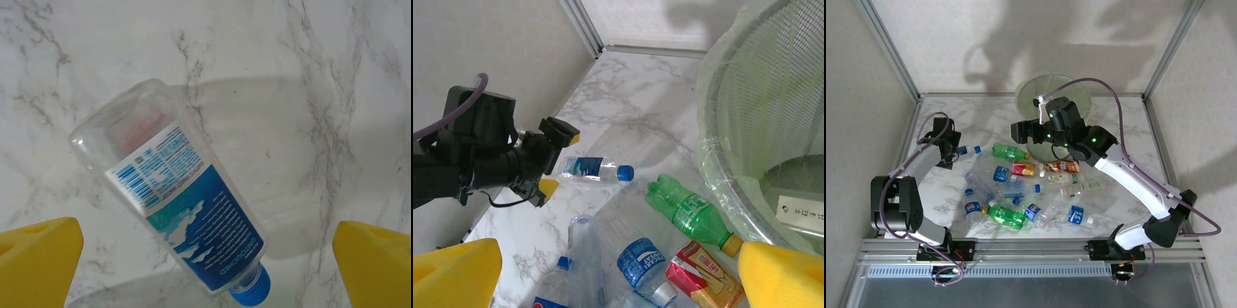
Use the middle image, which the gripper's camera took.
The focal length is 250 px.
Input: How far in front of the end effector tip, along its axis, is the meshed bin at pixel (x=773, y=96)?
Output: 19.5 cm
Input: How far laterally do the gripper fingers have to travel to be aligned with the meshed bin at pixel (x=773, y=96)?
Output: 15.8 cm right
